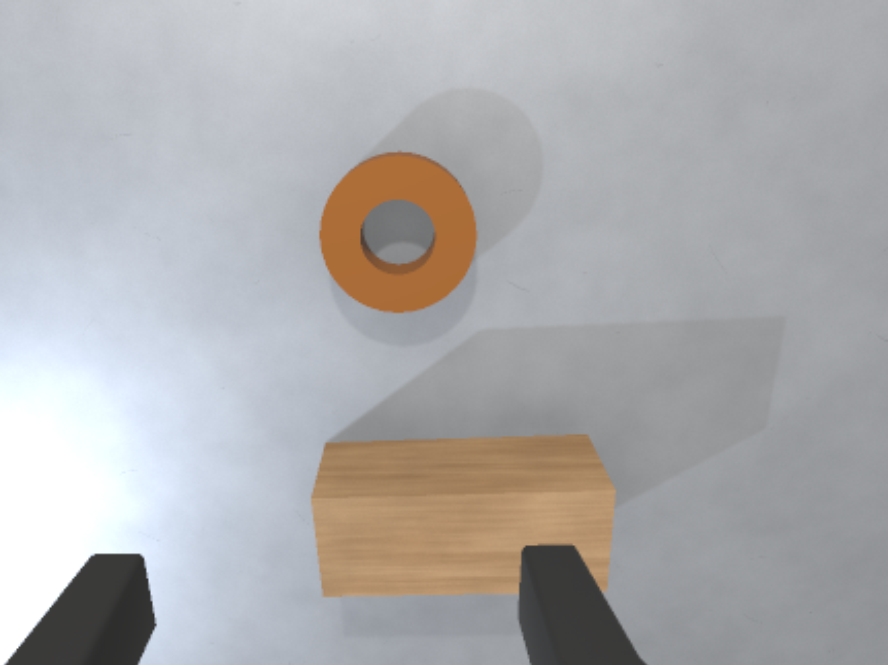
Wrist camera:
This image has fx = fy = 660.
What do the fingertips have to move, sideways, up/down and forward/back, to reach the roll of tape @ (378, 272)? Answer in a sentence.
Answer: For the jaws to reach the roll of tape @ (378, 272), they need to travel 0.5 centimetres right, 1.0 centimetres up and 19.5 centimetres forward.
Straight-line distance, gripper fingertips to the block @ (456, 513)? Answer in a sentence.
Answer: The block @ (456, 513) sits 19.3 centimetres from the gripper's fingertips.
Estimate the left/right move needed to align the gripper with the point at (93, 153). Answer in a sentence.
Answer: Lining my fingers up with the point at (93, 153) takes a sideways move of 12.0 centimetres left.
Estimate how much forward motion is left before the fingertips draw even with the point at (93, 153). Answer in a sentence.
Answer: Moving straight along its axis, the tool tip reaches the level of the point at (93, 153) after 21.7 centimetres.
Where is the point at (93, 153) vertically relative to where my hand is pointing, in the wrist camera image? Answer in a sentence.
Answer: In the end effector frame, the vertical misalignment between the approach axis and the point at (93, 153) is 5.8 centimetres up.
